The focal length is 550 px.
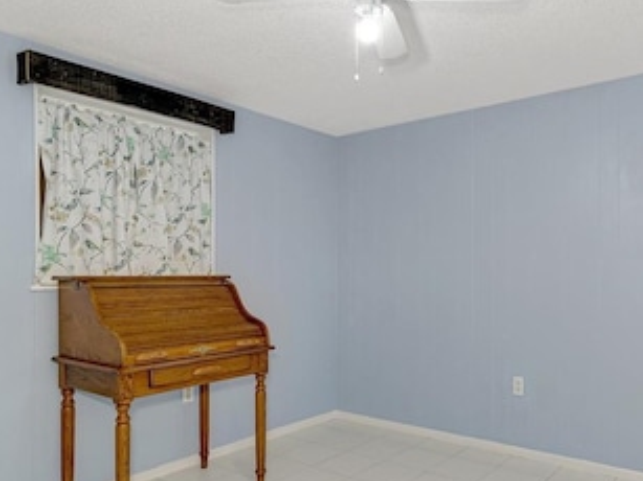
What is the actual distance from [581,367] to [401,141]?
6.39 feet

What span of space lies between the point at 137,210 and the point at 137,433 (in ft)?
3.91

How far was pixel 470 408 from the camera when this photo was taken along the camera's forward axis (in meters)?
3.44

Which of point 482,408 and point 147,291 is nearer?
point 147,291

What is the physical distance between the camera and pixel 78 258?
9.51 feet

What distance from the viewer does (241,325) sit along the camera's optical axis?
306 cm

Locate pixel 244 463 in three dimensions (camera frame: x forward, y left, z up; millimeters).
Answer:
(3336, 436, -1331)

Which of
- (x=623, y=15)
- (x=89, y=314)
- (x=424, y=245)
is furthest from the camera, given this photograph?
(x=424, y=245)

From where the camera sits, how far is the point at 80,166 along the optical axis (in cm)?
292

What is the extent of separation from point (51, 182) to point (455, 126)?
2327 millimetres

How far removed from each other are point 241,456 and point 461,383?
1.45 meters

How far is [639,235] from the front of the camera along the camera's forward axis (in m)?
2.75

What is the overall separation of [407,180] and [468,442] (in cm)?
181

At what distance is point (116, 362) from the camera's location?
2.44 metres

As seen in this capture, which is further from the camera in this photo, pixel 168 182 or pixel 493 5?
pixel 168 182

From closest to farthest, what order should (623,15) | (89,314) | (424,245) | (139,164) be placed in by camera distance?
(623,15)
(89,314)
(139,164)
(424,245)

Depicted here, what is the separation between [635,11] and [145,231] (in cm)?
258

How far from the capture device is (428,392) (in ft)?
12.0

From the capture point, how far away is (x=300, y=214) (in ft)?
13.3

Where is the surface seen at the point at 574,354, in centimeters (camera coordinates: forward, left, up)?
(298, -146, -66)

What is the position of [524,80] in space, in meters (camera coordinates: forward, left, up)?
(2.98, -1.14, 0.88)

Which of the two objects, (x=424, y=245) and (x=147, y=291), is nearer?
(x=147, y=291)

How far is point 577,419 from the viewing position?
2.95m
